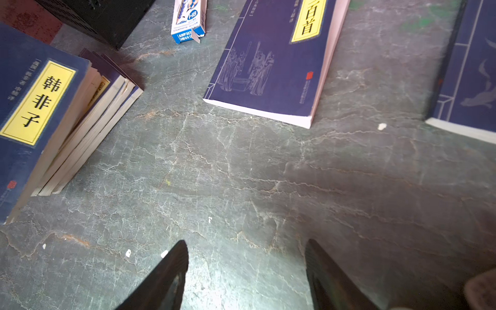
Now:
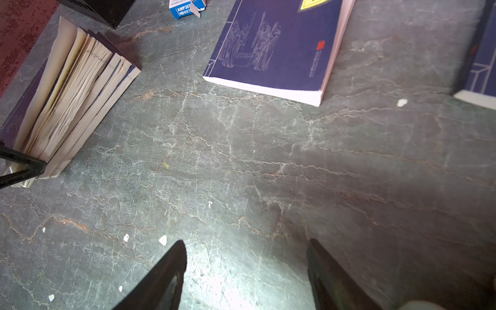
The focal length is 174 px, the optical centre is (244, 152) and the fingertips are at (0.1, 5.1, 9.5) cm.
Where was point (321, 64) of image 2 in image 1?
[310, 92]
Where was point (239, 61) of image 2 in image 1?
[236, 86]
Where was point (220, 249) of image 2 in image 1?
[220, 263]
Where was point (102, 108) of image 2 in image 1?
[105, 126]
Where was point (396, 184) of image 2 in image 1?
[379, 200]
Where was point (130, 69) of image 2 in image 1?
[134, 90]
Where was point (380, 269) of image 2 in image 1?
[367, 278]
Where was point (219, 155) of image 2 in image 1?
[219, 172]
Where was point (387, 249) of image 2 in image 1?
[372, 260]
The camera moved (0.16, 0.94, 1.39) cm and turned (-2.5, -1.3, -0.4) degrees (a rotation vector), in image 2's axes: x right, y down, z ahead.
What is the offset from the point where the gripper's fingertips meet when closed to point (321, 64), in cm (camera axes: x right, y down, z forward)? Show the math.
In image 1: (310, 92)
Lens distortion: small
With the camera's turn undone = (310, 92) rotated by (2.5, 1.3, 0.4) degrees = (316, 83)
Parallax in y = 83 - 64 = 19 px
Pixels from centre = 83 - 152 = -69 px
Depth = (focal length * move down - pixels from centre * move ahead) / parallax = (174 * 0.94 - (-69) * 1.39) / 19 = (163.56 - (-95.91)) / 19 = 259.47 / 19 = 13.7 cm
Right of the camera ~ 6.1 cm
Down from the camera ~ -6.5 cm
From the fingertips = (right, down, depth) - fingertips = (6.1, -6.5, 13.7) - (0.1, 5.1, 9.5) = (6.0, -11.6, 4.2) cm
Between the fingers? no
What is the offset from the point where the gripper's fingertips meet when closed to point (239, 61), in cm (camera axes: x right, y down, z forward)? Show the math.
In image 1: (236, 86)
Lens distortion: small, but non-square pixels can throw off triangulation
Depth by eye ~ 18.9 cm
Right of the camera ~ -0.6 cm
Down from the camera ~ -9.2 cm
From the fingertips = (right, down, depth) - fingertips = (-0.6, -9.2, 18.9) - (0.1, 5.1, 9.5) = (-0.7, -14.3, 9.4) cm
Between the fingers? no
